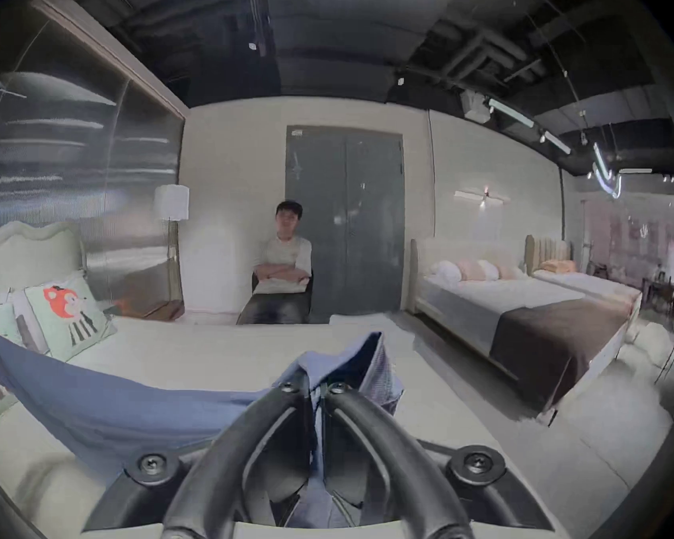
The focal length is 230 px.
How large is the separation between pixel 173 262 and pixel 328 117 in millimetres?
2541

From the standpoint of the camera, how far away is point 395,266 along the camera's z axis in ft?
9.089

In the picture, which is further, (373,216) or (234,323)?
(373,216)

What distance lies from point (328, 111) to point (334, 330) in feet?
8.582

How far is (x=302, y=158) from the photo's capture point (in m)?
2.401

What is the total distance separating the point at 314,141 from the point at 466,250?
2.313 metres

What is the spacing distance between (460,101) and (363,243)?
9.382 feet

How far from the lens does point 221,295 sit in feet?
7.964

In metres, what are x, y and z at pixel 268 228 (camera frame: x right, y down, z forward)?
(-0.763, -0.465, 2.441)

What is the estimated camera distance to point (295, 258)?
5.267 ft

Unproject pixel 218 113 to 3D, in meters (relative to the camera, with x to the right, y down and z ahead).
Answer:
(-1.442, -1.983, 2.147)

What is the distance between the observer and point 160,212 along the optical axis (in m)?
1.546

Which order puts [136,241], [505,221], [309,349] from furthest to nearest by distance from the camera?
[505,221], [136,241], [309,349]

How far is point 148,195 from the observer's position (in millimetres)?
1669

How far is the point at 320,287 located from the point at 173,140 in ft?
8.505

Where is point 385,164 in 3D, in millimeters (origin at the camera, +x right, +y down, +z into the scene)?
(612, -1285, 2560)

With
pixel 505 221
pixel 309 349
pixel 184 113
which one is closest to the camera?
pixel 309 349

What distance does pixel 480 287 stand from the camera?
199.5 cm

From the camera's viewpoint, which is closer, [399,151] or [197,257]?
[197,257]

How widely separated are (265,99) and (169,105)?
118.4cm

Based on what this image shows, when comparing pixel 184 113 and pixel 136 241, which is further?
pixel 184 113

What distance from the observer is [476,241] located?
9.028 ft

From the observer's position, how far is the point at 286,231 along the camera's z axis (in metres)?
1.624
